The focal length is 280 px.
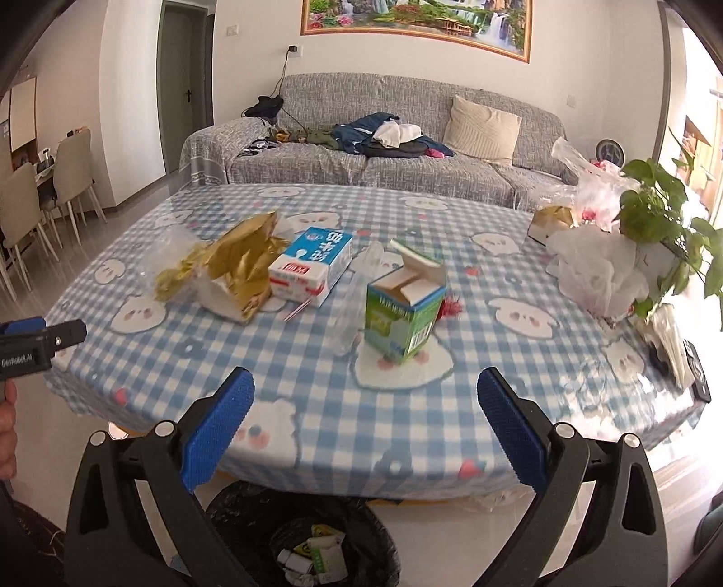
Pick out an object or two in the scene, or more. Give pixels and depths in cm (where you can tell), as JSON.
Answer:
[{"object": "table", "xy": [316, 419], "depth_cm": 21.7}, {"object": "bin", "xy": [253, 510]}]

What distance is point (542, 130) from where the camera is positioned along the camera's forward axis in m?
1.352

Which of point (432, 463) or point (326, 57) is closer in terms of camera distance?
point (432, 463)

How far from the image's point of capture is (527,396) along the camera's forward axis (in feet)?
0.781

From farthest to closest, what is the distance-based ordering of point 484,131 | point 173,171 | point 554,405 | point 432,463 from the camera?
1. point 173,171
2. point 484,131
3. point 554,405
4. point 432,463

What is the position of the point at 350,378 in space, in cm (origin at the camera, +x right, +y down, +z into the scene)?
(-1.7, 7.8, 25.1)

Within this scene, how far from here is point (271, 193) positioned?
1.948 feet

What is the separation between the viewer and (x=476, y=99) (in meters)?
1.342

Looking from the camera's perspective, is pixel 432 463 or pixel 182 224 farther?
pixel 182 224

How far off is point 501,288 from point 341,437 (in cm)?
30.0

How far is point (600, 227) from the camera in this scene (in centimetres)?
41.3

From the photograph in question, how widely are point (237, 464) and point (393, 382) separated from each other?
174 mm

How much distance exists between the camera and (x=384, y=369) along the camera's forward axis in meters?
0.262

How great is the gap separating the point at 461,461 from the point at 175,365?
291 mm

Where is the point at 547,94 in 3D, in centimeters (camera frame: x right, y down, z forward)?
(127.4, -142.7, 128.4)

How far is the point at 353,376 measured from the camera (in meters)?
0.253

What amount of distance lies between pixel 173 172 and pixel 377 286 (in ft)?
11.949

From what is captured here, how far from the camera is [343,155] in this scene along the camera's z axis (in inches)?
43.66
